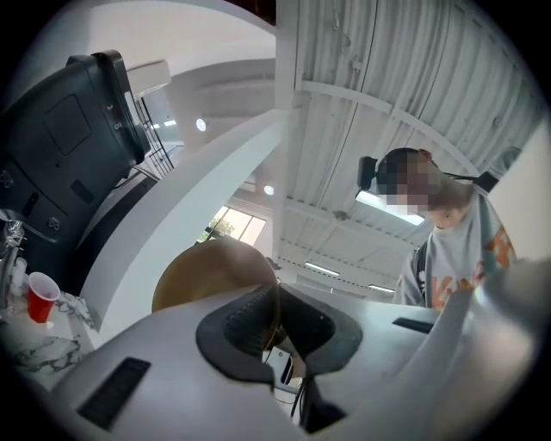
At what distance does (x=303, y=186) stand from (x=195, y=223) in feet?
6.474

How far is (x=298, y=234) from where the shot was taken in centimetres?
342.2

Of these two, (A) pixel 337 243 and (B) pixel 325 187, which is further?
(A) pixel 337 243

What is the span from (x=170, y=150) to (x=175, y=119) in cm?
124.6

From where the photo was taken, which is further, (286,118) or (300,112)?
(300,112)

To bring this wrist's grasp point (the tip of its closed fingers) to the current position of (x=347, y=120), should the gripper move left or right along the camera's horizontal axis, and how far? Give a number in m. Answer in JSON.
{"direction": "right", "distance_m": 0.819}

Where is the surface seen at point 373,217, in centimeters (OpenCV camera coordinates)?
(179.1, -6.1, 203.1)

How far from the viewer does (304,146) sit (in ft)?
5.343

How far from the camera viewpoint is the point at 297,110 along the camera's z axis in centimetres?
120.1

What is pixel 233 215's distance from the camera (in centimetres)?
632.1

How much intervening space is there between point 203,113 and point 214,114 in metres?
0.538

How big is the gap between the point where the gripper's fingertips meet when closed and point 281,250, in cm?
439.9

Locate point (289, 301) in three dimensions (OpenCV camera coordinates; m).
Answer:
(0.012, 0.061, 0.088)

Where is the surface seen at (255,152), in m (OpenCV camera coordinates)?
(-0.115, -0.420, 0.736)

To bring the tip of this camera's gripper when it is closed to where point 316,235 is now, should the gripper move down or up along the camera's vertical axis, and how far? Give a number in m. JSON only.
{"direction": "down", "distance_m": 0.311}

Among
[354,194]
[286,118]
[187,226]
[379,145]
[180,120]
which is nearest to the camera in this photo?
[187,226]

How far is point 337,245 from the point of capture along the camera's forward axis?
3.150 meters

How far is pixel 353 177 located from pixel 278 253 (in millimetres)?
3686

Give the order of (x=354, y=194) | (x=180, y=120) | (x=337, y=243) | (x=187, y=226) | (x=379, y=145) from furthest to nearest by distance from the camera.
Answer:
(x=180, y=120)
(x=337, y=243)
(x=354, y=194)
(x=379, y=145)
(x=187, y=226)

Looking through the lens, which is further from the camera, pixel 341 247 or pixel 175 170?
pixel 341 247

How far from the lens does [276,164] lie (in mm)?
1751

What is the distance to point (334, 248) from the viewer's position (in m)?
3.302

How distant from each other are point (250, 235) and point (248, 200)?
5.577ft

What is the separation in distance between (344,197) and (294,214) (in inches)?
44.81

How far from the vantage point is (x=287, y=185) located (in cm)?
217.8

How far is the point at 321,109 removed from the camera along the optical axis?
1174 millimetres

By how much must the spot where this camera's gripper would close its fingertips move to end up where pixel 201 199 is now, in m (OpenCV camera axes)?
(-0.296, -0.139, 0.368)
